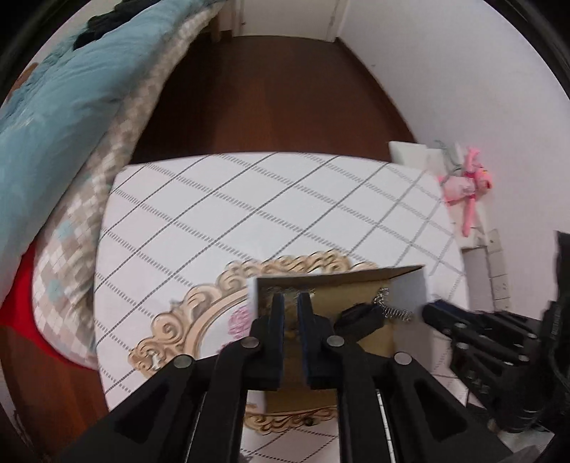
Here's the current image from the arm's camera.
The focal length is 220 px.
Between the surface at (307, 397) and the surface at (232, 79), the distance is 140.6 centimeters.
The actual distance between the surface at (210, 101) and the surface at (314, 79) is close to 65.7 centimeters.
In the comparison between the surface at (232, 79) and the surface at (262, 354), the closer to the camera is the surface at (262, 354).
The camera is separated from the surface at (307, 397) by 20.2 centimeters.
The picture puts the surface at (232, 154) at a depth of 28.6 centimeters.
